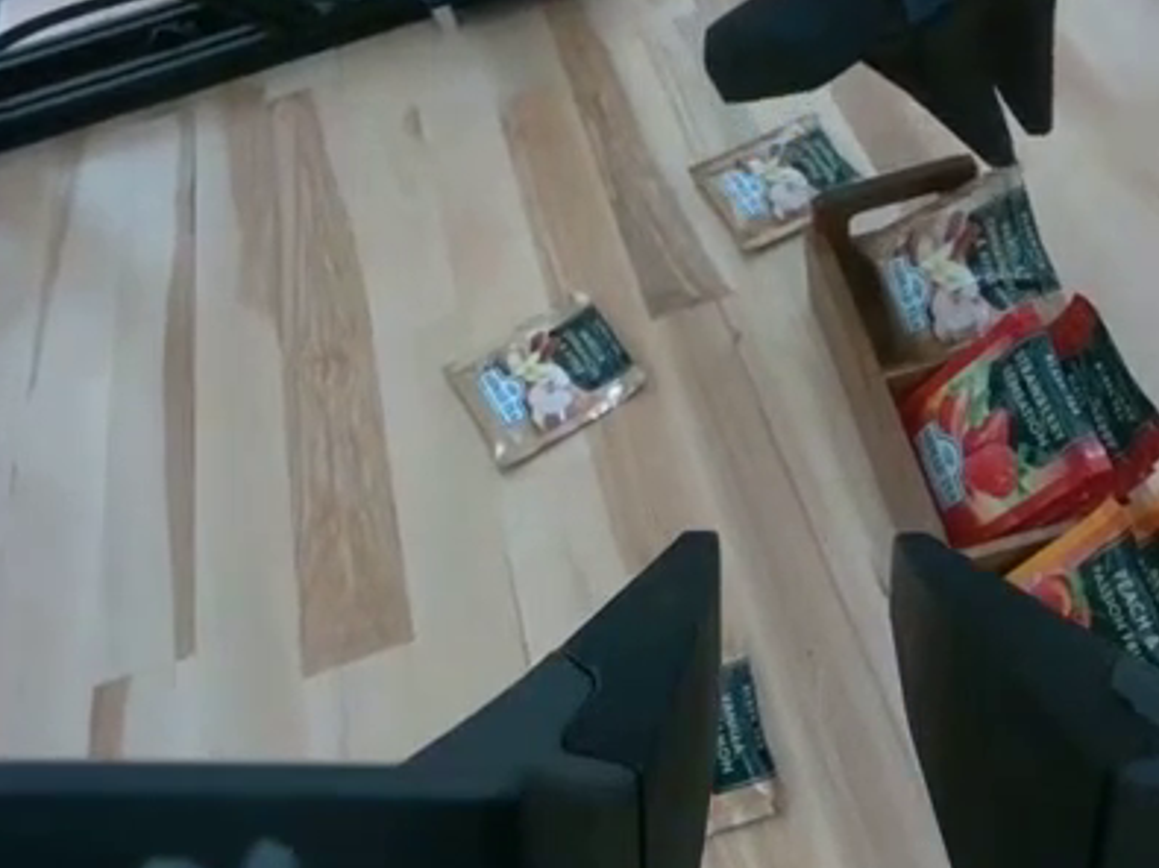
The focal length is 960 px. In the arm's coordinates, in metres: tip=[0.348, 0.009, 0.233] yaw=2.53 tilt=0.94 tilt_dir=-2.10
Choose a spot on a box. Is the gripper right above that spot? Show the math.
Box: at (878, 379)
Where the gripper would land: (838, 865)
Gap right in the picture ≈ 0.026 m
Gap up in the picture ≈ 0.159 m
Picture right, in the arm's axes = (cos(yaw), sin(yaw)) = (cos(2.53), sin(2.53)) = (-0.819, 0.574)
Picture up, in the arm's axes = (-sin(yaw), cos(yaw)) = (-0.574, -0.819)
Move = gap right · picture right + gap up · picture up = 0.026 · (-0.819, 0.574) + 0.159 · (-0.574, -0.819) = (-0.113, -0.115) m
New position = tip + move = (0.348, 0.009) + (-0.113, -0.115) = (0.235, -0.106) m
Distance to move = √((-0.113)² + (-0.115)²) = 0.161 m
Lined up (within 0.02 m)? 0.161 ≥ 0.02, so no
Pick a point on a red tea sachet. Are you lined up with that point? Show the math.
Red tea sachet: at (1010, 450)
Where the gripper would land: (838, 865)
Gap right in the picture ≈ 0.068 m
Gap up in the picture ≈ 0.121 m
Picture right, in the arm's axes = (cos(yaw), sin(yaw)) = (cos(2.53), sin(2.53)) = (-0.819, 0.574)
Picture up, in the arm's axes = (-sin(yaw), cos(yaw)) = (-0.574, -0.819)
Move = gap right · picture right + gap up · picture up = 0.068 · (-0.819, 0.574) + 0.121 · (-0.574, -0.819) = (-0.125, -0.060) m
New position = tip + move = (0.348, 0.009) + (-0.125, -0.060) = (0.223, -0.051) m
Distance to move = √((-0.125)² + (-0.060)²) = 0.139 m
Lined up (within 0.02 m)? 0.139 ≥ 0.02, so no
